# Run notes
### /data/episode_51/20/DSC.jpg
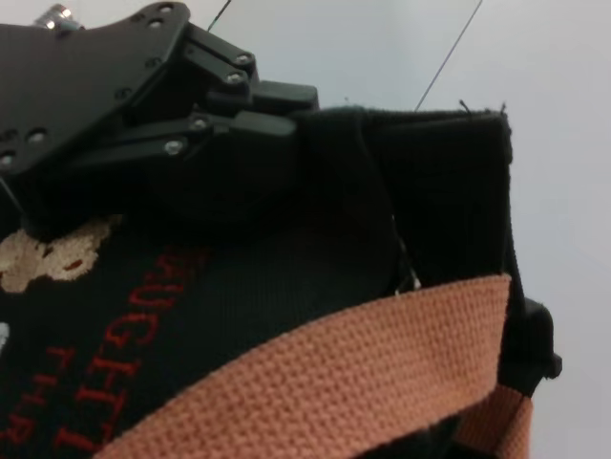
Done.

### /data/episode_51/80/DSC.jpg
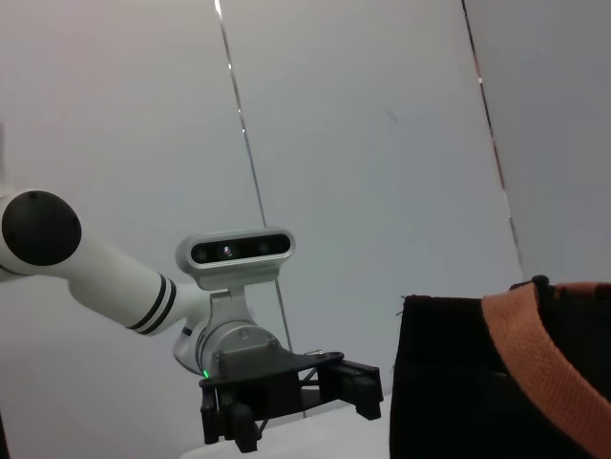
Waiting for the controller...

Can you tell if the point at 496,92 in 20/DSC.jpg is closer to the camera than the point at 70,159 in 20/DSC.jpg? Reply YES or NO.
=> NO
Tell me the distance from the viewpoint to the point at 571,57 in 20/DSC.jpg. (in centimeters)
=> It's 59.3 centimetres away.
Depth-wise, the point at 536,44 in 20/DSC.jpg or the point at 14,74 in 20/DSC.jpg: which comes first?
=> Closer: the point at 14,74 in 20/DSC.jpg
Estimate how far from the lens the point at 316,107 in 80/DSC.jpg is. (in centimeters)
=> Maybe 93.4 centimetres.
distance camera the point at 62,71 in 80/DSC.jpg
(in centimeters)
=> It's 85.9 centimetres away.
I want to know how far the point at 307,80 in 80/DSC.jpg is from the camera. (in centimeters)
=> Close to 93.1 centimetres.
